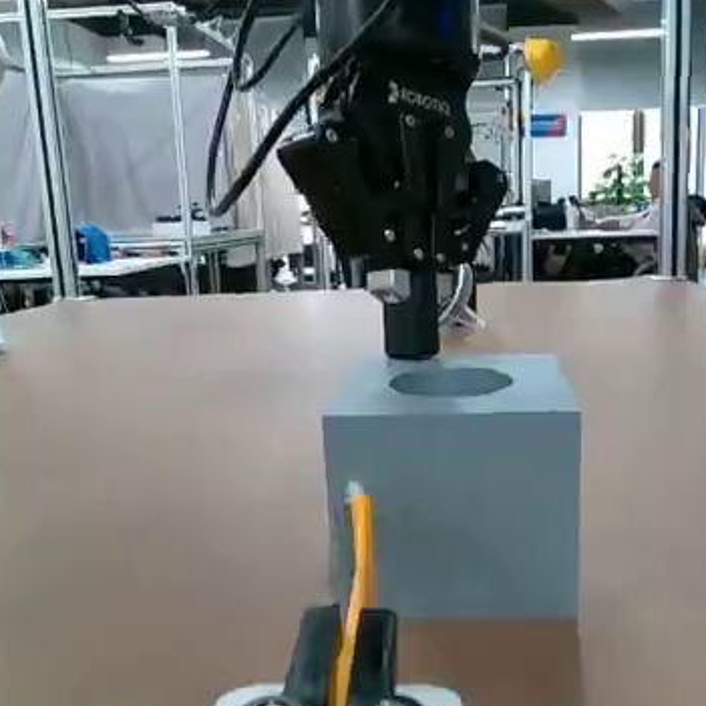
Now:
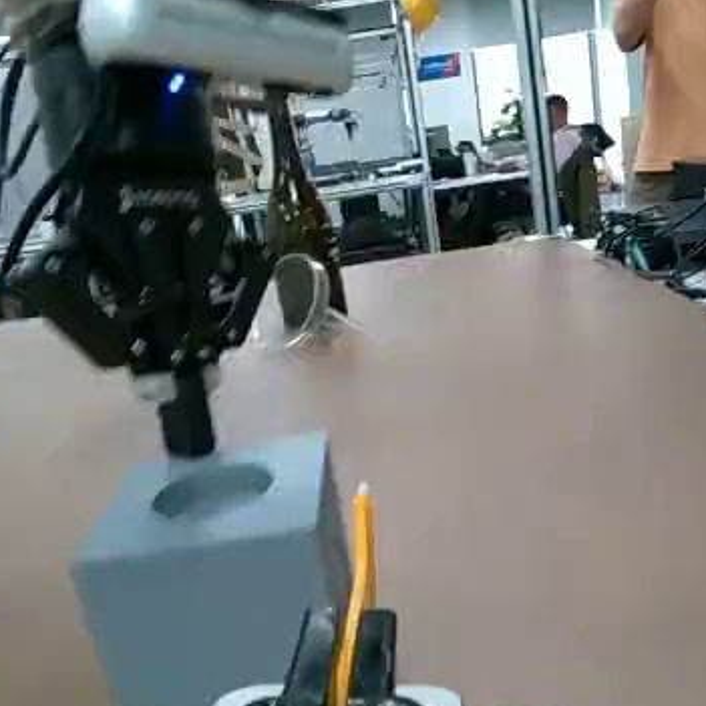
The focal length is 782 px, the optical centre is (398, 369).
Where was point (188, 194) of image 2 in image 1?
[442, 104]
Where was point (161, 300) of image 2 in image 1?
[410, 200]
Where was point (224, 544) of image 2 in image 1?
[484, 416]
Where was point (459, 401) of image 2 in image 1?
[616, 393]
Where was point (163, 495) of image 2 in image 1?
[398, 379]
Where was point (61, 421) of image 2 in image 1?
[202, 372]
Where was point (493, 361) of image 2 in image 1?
[643, 366]
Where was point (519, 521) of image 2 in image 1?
out of view
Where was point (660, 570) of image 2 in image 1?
out of view
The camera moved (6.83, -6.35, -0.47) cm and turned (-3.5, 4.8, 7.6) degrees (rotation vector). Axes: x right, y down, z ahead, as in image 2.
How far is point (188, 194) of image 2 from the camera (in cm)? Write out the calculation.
Match in image 1: (442, 104)
Lens distortion: small
With the camera's turn undone = (442, 104) rotated by (3.5, -4.8, -7.6) degrees = (337, 50)
Disparity in x = 337 - 188 = 149 px
Pixels from centre = 337 - 398 = -61 px
Depth = (focal length × move right - pixels from centre × move ahead) / disparity = (782 × 6.83 - (-61) × (-0.47)) / 149 = (5341.06 - 28.67) / 149 = 5312.39 / 149 = 35.7 cm
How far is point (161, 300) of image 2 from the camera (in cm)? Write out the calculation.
Match in image 1: (410, 200)
Lens distortion: small
With the camera's turn undone = (410, 200) rotated by (3.5, -4.8, -7.6) degrees = (318, 153)
Disparity in x = 318 - 161 = 157 px
Pixels from centre = 318 - 398 = -80 px
Depth = (focal length × move right - pixels from centre × move ahead) / disparity = (782 × 6.83 - (-80) × (-0.47)) / 157 = (5341.06 - 37.6) / 157 = 5303.46 / 157 = 33.8 cm
